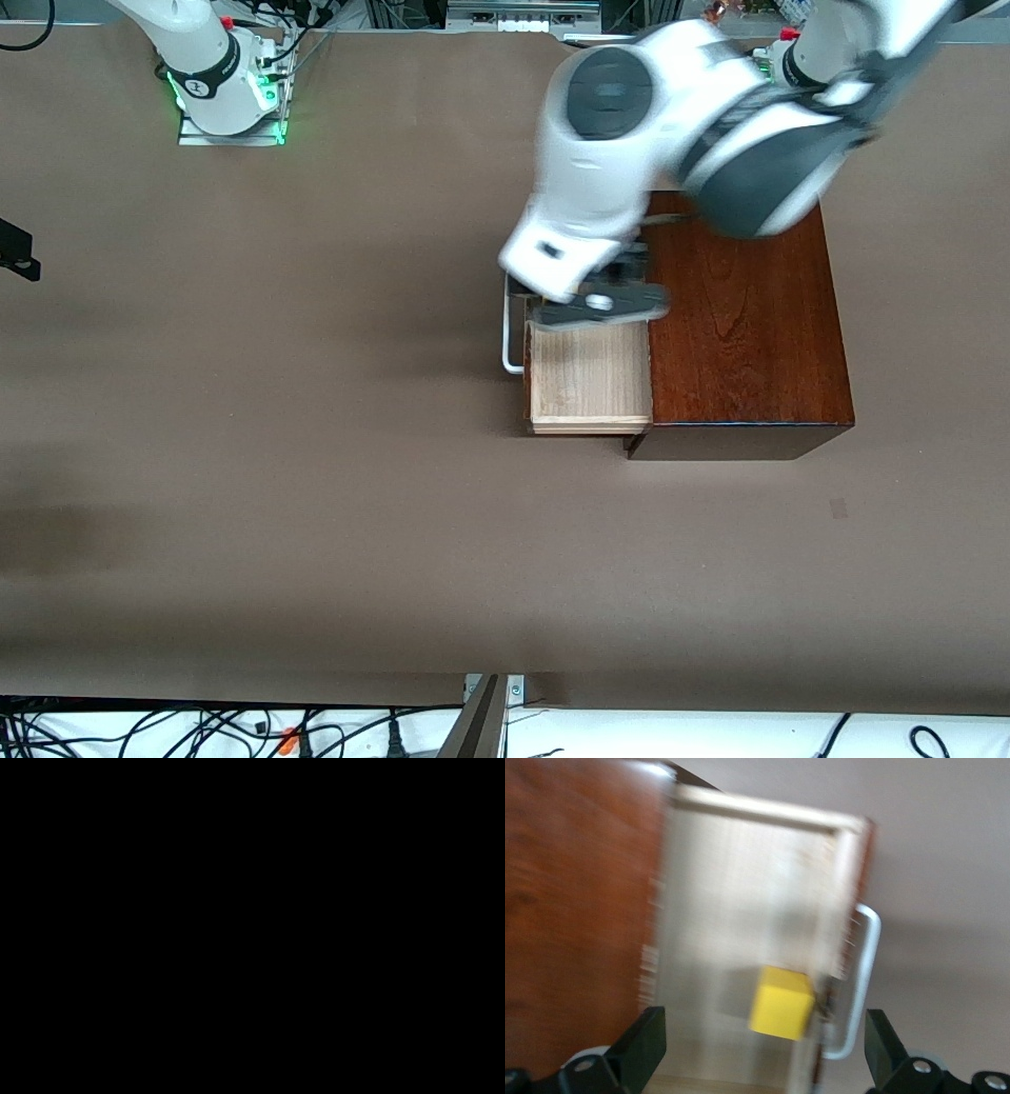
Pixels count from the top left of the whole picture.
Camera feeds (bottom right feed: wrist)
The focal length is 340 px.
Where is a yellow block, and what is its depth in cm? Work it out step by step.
Pixel: (781, 1002)
Endpoints: (775, 1036), (791, 970)
Apparent span = √((791 − 775)² + (1036 − 970)²) = 68 px
Actual span ≈ 6.4 cm
Distance from the camera = focal length × actual span / apparent span = 340 × 6.4 / 68 = 32.0 cm
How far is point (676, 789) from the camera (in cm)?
26.9
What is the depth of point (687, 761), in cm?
44.0
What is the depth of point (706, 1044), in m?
0.37
